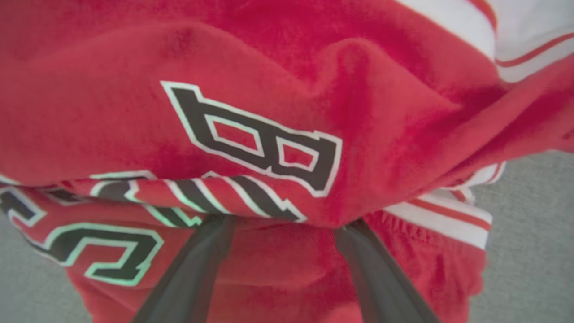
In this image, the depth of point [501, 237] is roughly 10.9 cm.
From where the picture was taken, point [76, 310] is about 11.6 cm away.
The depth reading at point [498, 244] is 10.9 cm.
